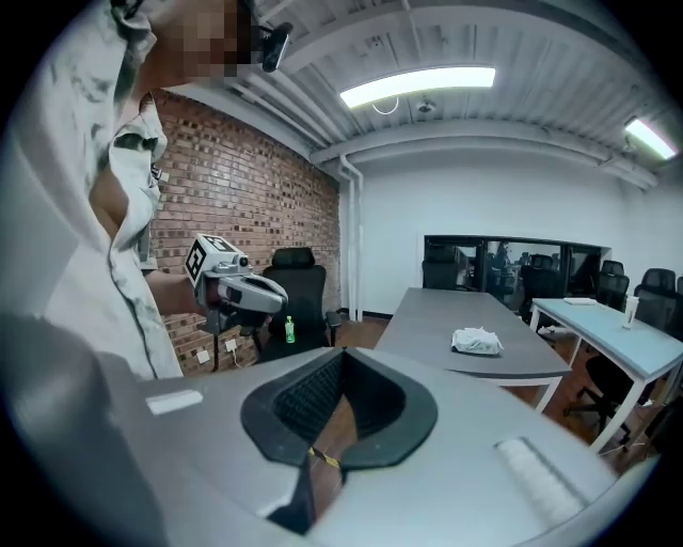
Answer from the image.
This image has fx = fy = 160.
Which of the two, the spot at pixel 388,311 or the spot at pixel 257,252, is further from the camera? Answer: The spot at pixel 388,311.
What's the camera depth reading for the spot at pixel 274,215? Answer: 4.8ft.
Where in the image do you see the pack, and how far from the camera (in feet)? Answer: 476,343, 1.5ft
